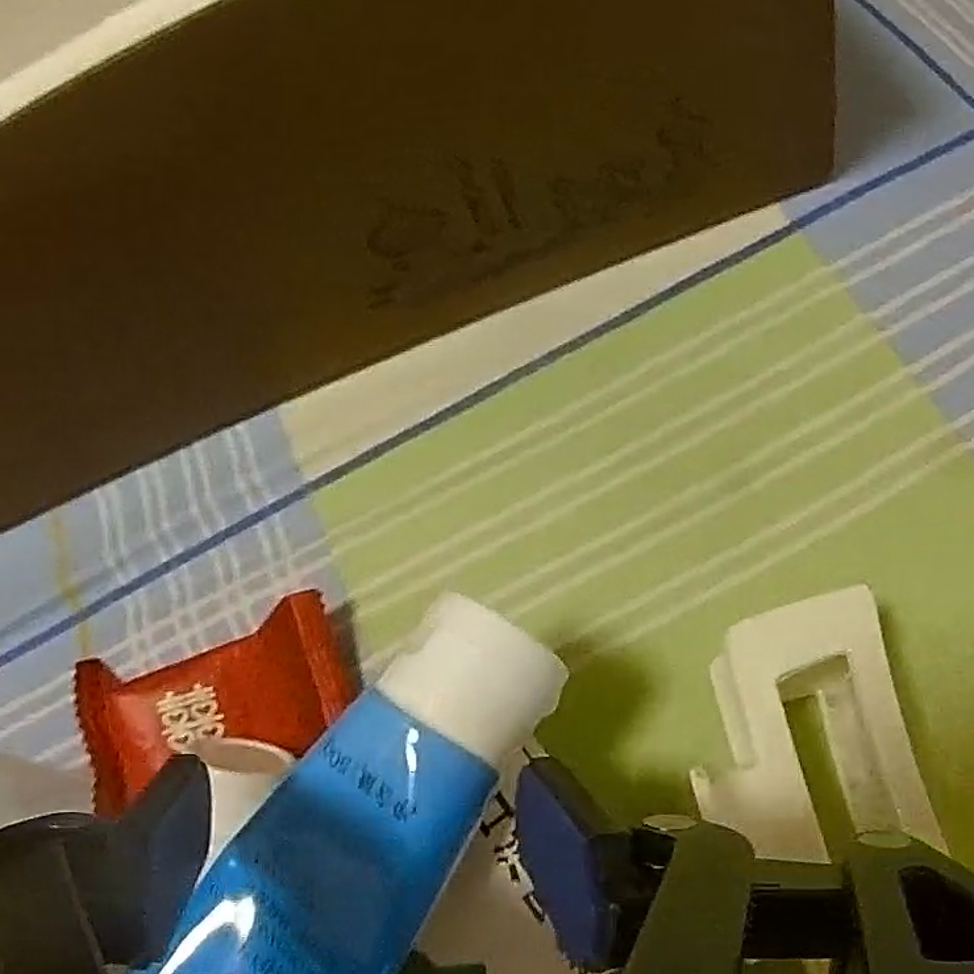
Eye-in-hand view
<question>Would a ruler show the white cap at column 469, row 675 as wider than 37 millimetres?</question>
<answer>no</answer>
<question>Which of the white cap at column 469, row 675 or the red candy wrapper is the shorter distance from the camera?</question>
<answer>the white cap</answer>
